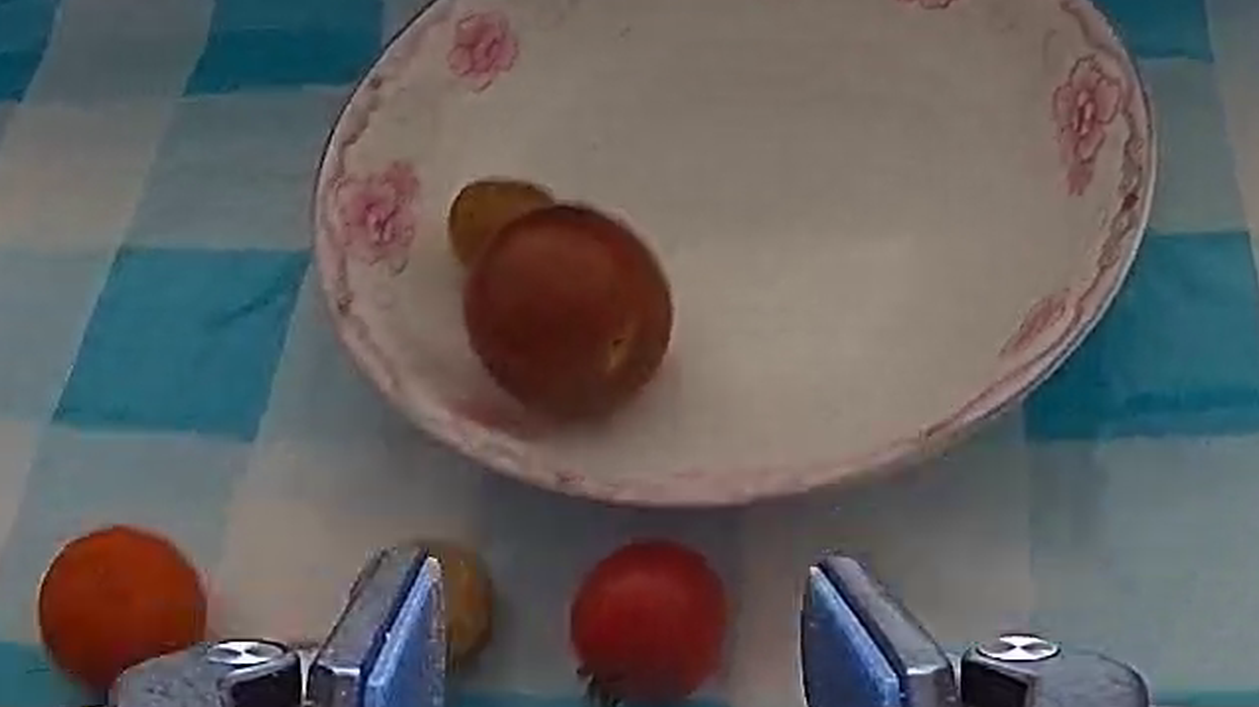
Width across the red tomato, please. Around 2.9 cm
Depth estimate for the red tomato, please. Around 25.4 cm
